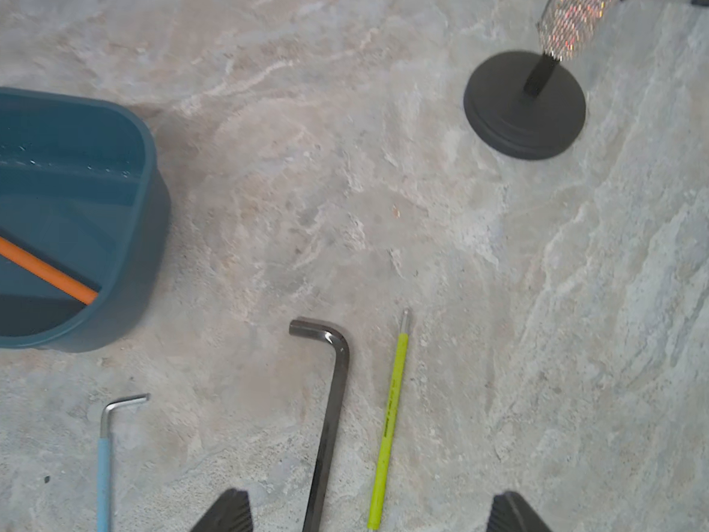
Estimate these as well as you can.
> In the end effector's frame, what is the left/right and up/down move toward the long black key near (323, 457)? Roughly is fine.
Move the gripper 3cm to the left and 13cm down.
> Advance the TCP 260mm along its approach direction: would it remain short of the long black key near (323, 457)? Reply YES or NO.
NO
